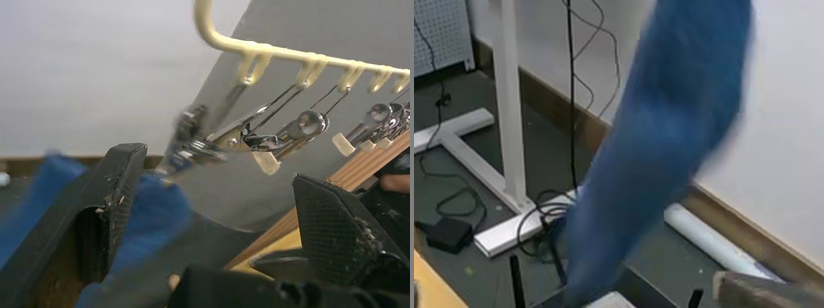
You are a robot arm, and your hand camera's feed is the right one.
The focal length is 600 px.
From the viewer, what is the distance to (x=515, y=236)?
1.208 m

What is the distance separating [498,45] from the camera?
1.146 meters

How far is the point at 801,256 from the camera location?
1147 mm

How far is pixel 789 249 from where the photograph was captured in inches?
45.52

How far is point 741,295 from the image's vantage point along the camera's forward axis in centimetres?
10.5

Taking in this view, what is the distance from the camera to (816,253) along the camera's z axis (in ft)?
3.696

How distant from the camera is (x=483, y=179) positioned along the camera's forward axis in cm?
137.6

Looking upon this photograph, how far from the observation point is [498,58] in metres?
1.161
